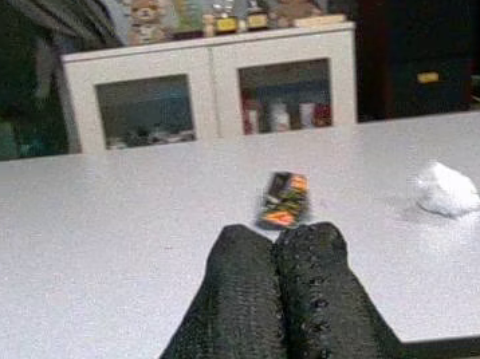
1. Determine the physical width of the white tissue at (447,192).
About 4.4 cm, judging by the image.
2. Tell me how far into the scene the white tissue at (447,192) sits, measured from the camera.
The camera is 54.1 cm from the white tissue at (447,192).
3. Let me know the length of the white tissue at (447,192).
Best guess, 6.9 cm.
